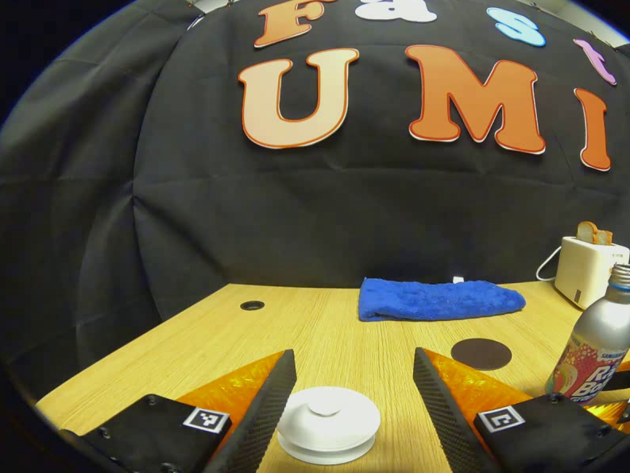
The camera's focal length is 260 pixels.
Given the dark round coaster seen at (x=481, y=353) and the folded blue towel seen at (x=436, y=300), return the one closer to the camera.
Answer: It looks like the dark round coaster is nearer.
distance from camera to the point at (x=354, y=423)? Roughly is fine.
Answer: About 14 centimetres from the camera.
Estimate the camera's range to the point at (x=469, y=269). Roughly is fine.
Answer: Roughly 55 centimetres from the viewpoint.
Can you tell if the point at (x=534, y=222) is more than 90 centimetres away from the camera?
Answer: nope
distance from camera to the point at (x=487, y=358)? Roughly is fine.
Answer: Somewhere near 26 centimetres.
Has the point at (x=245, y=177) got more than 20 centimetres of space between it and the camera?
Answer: yep
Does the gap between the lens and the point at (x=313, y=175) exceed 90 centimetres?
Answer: nope
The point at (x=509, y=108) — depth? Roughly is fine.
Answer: Roughly 40 centimetres.
